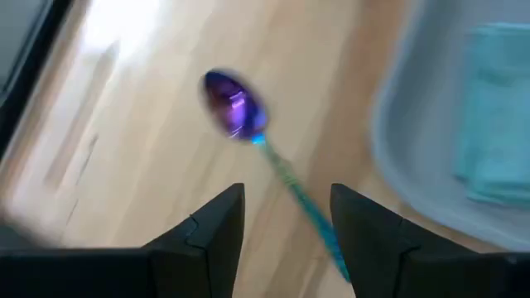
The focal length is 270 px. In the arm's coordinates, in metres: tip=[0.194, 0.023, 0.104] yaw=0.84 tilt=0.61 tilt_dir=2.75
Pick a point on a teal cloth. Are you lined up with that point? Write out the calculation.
Teal cloth: pixel (492, 166)
Going straight down, the gripper lands at: (311, 204)
Gap right in the image: about 0.125 m
Gap up in the image: about 0.024 m
Image right, in the arm's axes = (cos(yaw), sin(yaw)) = (cos(0.84), sin(0.84)) = (0.667, 0.745)
Image up, in the arm's axes = (-sin(yaw), cos(yaw)) = (-0.745, 0.667)
Move = gap right * image right + gap up * image up = 0.125 * (0.667, 0.745) + 0.024 * (-0.745, 0.667) = (0.065, 0.109) m
New position = tip + move = (0.194, 0.023) + (0.065, 0.109) = (0.259, 0.132) m
Distance to move = sqrt(0.065^2 + 0.109^2) = 0.127 m
Lined up (within 0.02 m)? 0.127 >= 0.02, so no
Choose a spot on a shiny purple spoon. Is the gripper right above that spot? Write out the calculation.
Shiny purple spoon: pixel (234, 103)
Going straight down, the gripper lands at: (311, 204)
Gap right in the image: about -0.057 m
Gap up in the image: about 0.080 m
Image right, in the arm's axes = (cos(yaw), sin(yaw)) = (cos(0.84), sin(0.84)) = (0.667, 0.745)
Image up, in the arm's axes = (-sin(yaw), cos(yaw)) = (-0.745, 0.667)
Move = gap right * image right + gap up * image up = -0.057 * (0.667, 0.745) + 0.080 * (-0.745, 0.667) = (-0.098, 0.011) m
New position = tip + move = (0.194, 0.023) + (-0.098, 0.011) = (0.096, 0.034) m
Distance to move = sqrt((-0.098)^2 + 0.011^2) = 0.099 m
Lined up (within 0.02 m)? 0.099 >= 0.02, so no
